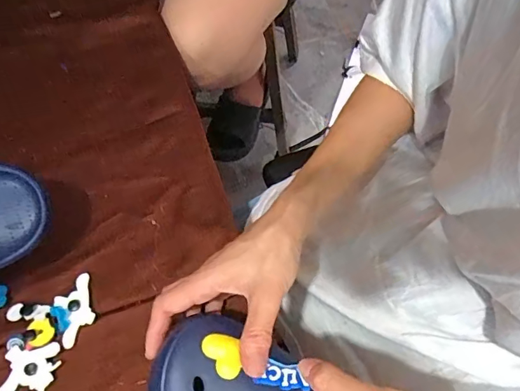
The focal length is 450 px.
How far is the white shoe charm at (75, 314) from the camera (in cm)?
39.9
